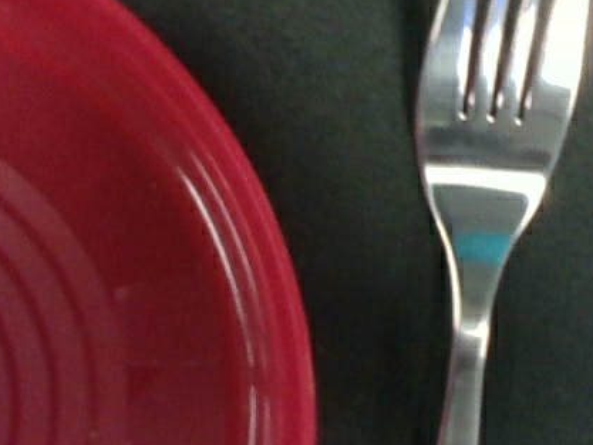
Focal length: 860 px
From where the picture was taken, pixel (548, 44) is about 0.16 meters away.
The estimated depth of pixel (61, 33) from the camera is 0.16 meters.
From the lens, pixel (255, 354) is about 0.15 meters away.
